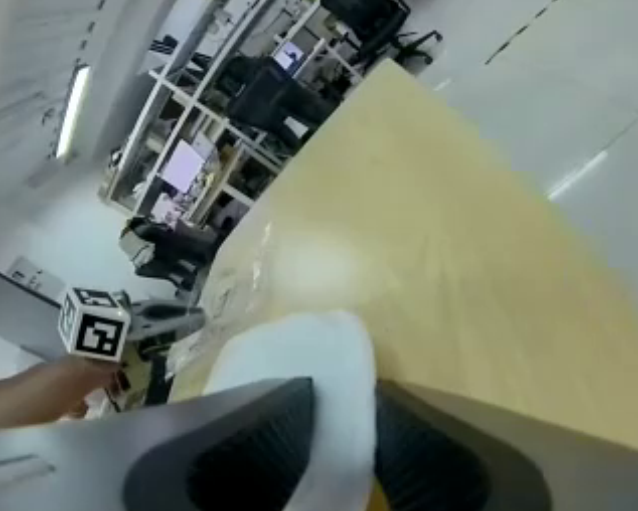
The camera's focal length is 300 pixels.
depth from camera for the surface at (534,387)
Give it in centimetres. Number only. Answer: 9.5
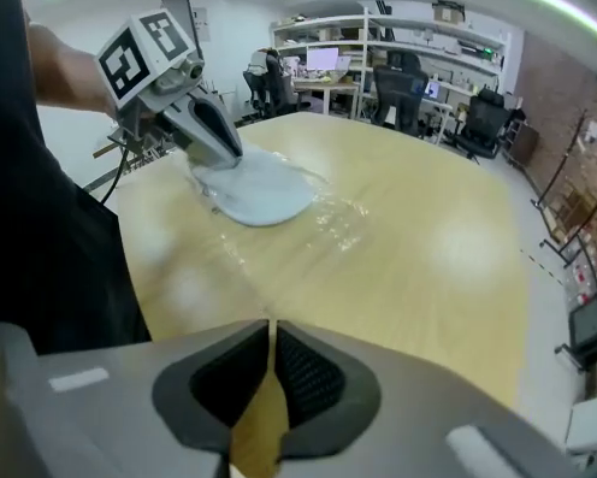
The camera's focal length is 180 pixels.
depth from camera for the plastic bag at (331,220)
Give it in centimetres. Number only. Answer: 17.9
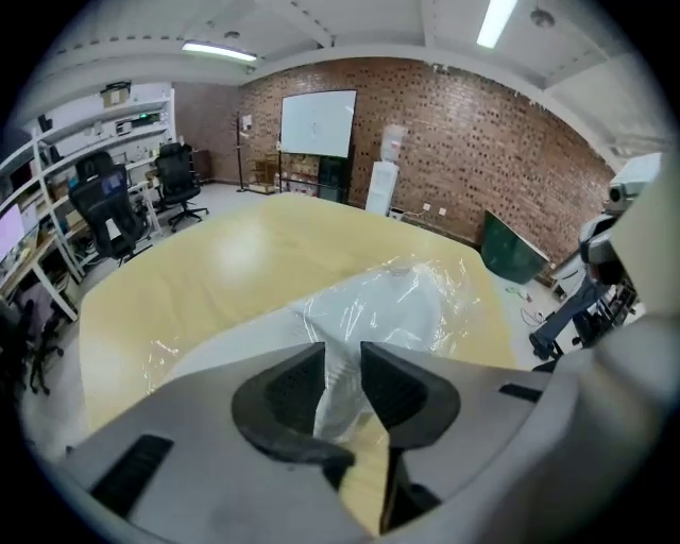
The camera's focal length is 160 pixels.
depth from camera for the surface at (337,153)
Give it in centimetres. Number only. Answer: 183.5
